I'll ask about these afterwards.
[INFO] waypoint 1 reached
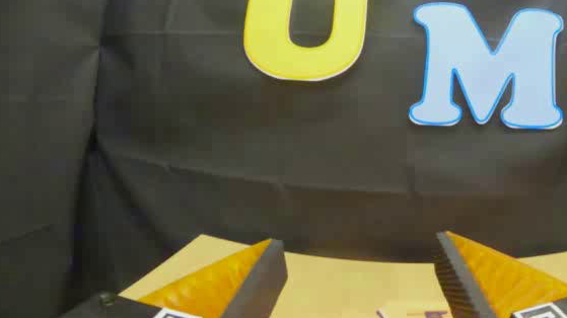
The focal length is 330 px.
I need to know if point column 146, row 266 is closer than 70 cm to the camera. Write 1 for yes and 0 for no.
0
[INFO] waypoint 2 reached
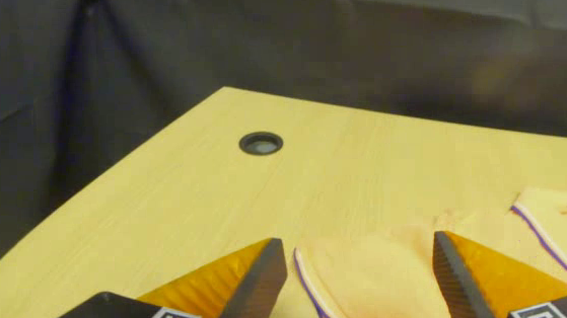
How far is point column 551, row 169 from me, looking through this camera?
32.9 cm.
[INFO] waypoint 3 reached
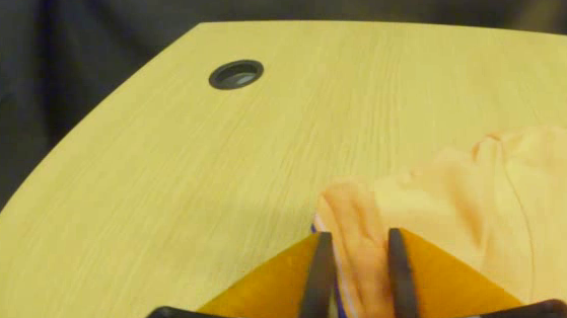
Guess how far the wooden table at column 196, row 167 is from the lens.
22.4 cm.
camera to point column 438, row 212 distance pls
15.4 cm.
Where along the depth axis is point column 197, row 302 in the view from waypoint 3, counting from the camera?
14.9 cm.
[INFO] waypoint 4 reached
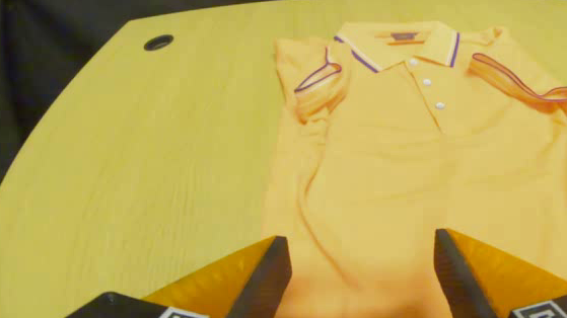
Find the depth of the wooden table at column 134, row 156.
32.7 cm.
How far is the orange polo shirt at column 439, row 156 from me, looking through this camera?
26.7 cm.
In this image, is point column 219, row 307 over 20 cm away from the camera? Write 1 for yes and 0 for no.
0
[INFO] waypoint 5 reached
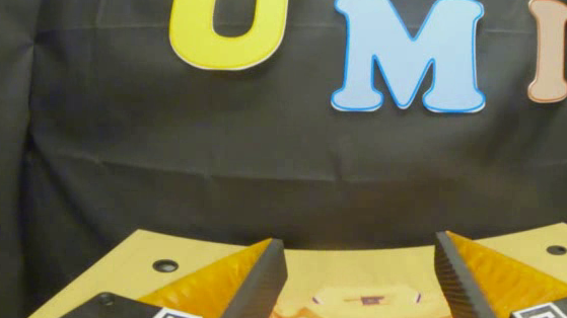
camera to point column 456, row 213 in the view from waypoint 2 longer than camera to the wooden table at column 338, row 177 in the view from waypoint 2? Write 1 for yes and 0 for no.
0
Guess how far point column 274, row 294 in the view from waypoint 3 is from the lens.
10.2 cm.
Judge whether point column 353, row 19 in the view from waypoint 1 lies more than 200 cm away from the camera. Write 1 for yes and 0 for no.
0
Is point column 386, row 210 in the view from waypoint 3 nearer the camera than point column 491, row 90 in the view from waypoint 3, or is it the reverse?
Point column 386, row 210 in the view from waypoint 3.
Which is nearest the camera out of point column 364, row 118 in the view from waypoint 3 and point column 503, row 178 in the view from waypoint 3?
Point column 503, row 178 in the view from waypoint 3.
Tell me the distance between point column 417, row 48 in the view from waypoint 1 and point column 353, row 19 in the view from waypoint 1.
18.0 cm.
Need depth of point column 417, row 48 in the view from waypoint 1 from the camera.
67.9 cm.
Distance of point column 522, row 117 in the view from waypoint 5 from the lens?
68.0 cm.
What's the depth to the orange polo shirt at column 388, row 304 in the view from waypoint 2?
21.8 cm.
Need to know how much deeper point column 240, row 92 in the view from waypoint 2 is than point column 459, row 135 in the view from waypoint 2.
13.3 cm.
